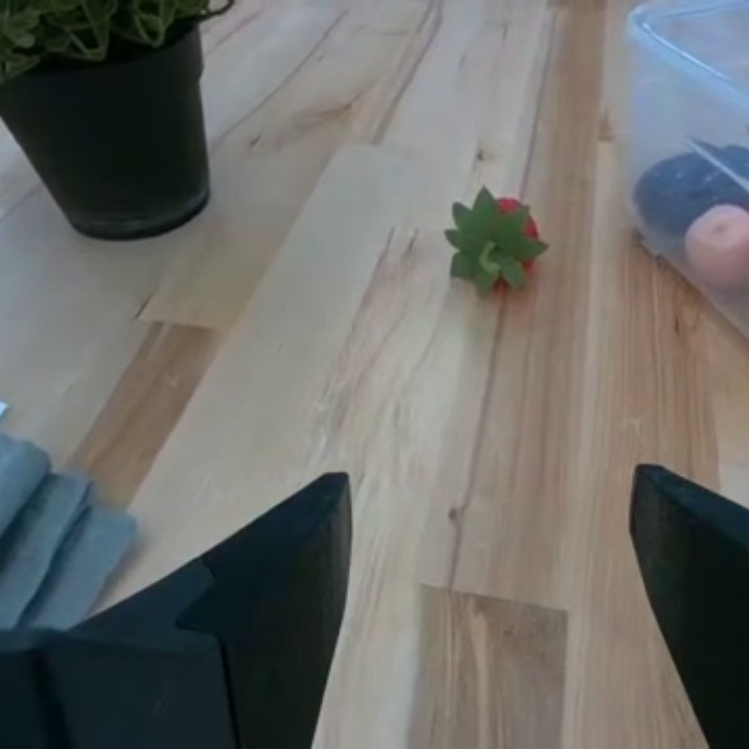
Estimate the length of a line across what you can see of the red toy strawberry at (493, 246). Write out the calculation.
Actual size ~ 3.6 cm
Endpoints: (480, 290), (508, 199)
Size in pixels = sqrt((508 - 480)**2 + (290 - 199)**2) = 95 px
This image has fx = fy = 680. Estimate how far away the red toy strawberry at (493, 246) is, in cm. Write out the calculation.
Distance = focal length * actual size / size in pixels = 680 * 3.6 / 95 = 25.8 cm
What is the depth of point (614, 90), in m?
0.40
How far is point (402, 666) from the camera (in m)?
0.17
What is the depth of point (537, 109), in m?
0.38
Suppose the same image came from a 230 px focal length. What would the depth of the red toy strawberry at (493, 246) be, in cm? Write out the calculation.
Distance = focal length * actual size / size in pixels = 230 * 3.6 / 95 = 8.7 cm
